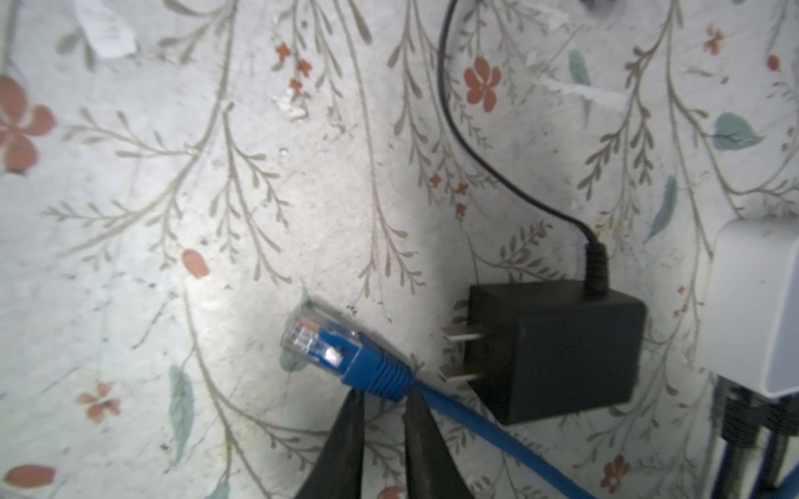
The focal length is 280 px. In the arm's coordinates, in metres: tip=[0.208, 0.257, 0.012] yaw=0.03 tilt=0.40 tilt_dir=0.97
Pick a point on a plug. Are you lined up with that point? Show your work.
Plug: pixel (550, 340)
Going straight down, the gripper lands at: (382, 403)
Offset right in the picture ≈ 0.047 m
Offset up in the picture ≈ 0.025 m
Picture right, in the arm's axes = (cos(yaw), sin(yaw)) = (cos(0.03), sin(0.03)) = (1.000, 0.030)
Picture up, in the arm's axes = (-sin(yaw), cos(yaw)) = (-0.030, 1.000)
Move = offset right * picture right + offset up * picture up = 0.047 * (1.000, 0.030) + 0.025 * (-0.030, 1.000) = (0.046, 0.026) m
Target = tip + move = (0.208, 0.257) + (0.046, 0.026) = (0.254, 0.283) m
Distance to move = sqrt(0.046^2 + 0.026^2) = 0.053 m
Lined up (within 0.02 m)? 0.053 >= 0.02, so no
